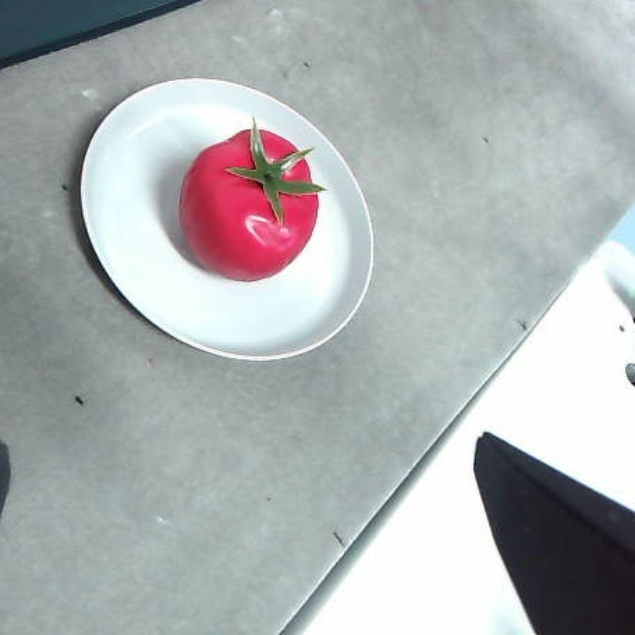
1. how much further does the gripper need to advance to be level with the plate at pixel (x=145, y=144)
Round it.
Approximately 29cm
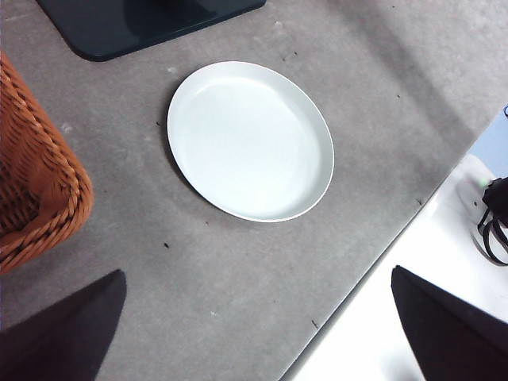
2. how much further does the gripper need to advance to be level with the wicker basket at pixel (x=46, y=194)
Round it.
Approximately 14cm
